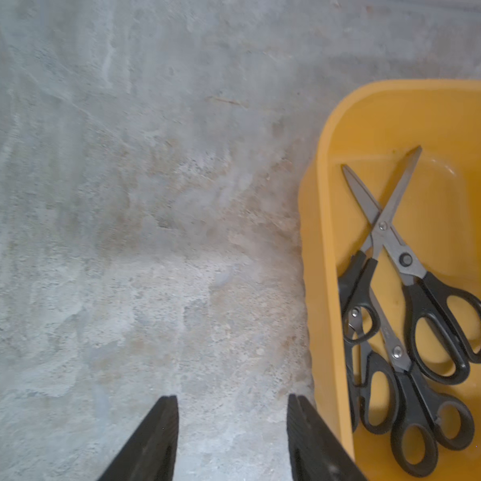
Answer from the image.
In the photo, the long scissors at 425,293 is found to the right of the gripper.
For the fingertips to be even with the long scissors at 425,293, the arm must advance 10 centimetres.
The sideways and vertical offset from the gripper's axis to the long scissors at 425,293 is 14 centimetres right and 3 centimetres down.
